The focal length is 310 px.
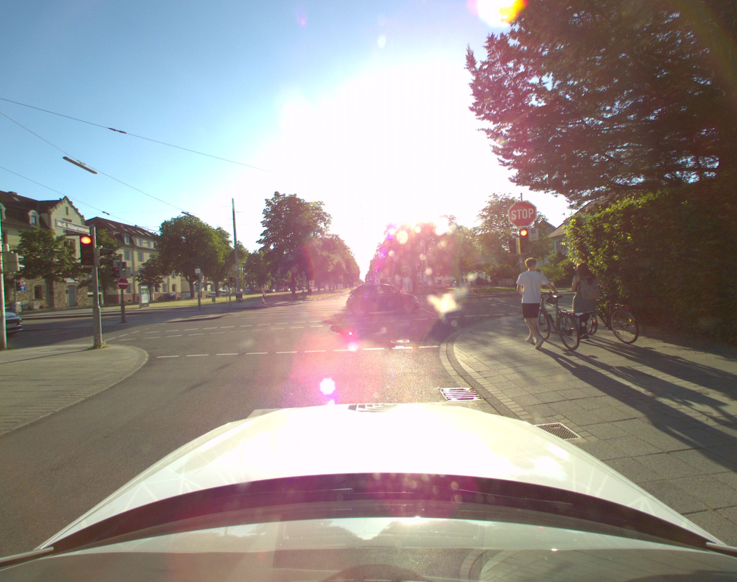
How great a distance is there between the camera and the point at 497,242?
109ft

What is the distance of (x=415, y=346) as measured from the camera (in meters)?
7.58

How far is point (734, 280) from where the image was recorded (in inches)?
191

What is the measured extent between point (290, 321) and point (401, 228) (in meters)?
33.7

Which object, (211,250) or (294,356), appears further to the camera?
(211,250)

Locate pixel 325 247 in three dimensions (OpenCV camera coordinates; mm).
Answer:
(-6520, -6429, 46185)

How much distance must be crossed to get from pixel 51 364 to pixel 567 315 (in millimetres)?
10415

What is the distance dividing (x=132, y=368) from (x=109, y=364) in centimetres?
70

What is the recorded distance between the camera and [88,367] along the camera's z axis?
613 centimetres

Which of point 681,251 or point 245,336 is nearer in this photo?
point 681,251

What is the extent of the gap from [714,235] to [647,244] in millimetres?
1046

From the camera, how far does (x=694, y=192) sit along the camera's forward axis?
5.22 metres

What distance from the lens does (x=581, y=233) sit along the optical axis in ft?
27.3

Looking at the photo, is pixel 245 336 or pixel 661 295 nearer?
pixel 661 295

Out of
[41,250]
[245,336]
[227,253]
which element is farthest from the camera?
[227,253]

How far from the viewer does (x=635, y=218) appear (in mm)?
6254

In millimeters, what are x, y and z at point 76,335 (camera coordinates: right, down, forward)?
(-11655, 1730, 12245)

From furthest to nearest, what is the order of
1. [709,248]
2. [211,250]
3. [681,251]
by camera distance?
[211,250] > [681,251] > [709,248]

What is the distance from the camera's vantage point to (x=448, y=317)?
41.8 feet

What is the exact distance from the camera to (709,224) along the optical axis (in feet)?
16.4

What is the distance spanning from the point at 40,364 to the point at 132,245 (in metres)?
70.6

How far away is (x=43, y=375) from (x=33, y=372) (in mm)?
436

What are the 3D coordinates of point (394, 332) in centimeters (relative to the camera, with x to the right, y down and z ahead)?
(78, 129, 956)
